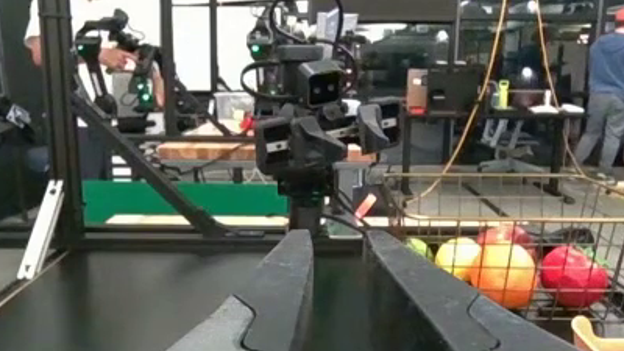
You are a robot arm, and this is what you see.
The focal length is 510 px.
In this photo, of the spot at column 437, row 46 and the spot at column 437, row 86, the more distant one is the spot at column 437, row 46.
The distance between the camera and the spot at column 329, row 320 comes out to 0.55 m.
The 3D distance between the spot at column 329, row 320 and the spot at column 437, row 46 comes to 4.18 m.
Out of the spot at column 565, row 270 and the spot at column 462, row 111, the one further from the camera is the spot at column 462, row 111.
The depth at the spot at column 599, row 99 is 3.99 m.
